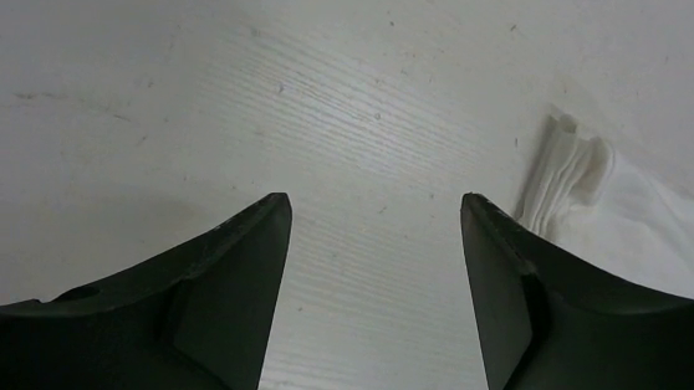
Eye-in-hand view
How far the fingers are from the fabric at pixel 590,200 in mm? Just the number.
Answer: 176
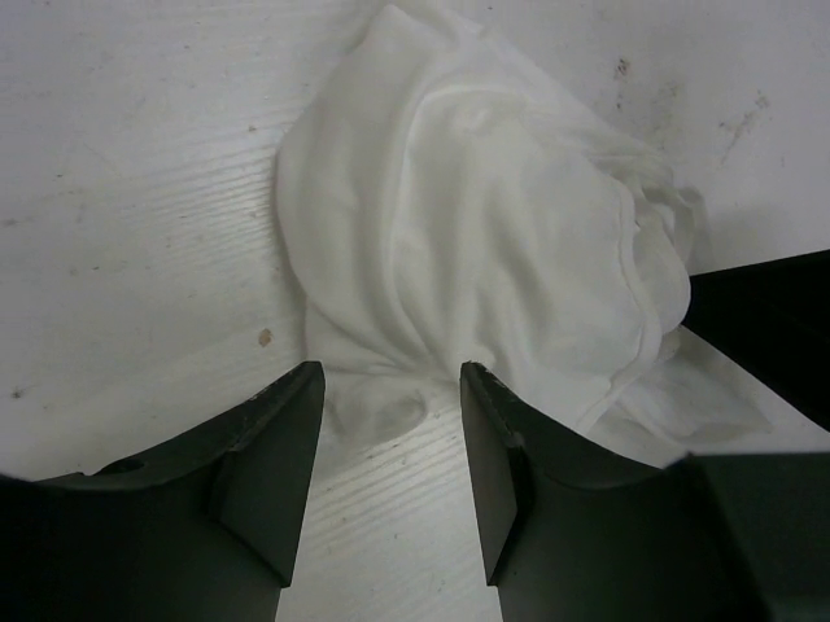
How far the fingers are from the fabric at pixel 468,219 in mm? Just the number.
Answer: 52
